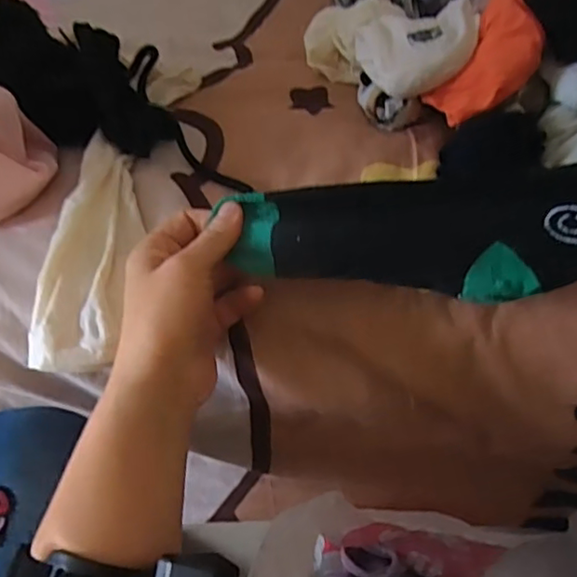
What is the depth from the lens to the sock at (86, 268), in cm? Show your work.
Edges: (102, 135), (43, 371)
True span across the view ≈ 16.1 cm
Span in the image = √((102 − 43)² + (371 − 135)²) = 243 px
Focal length ≈ 600 px
Distance = focal length × true span / span in the image = 600 × 16.1 / 243 = 39.8 cm
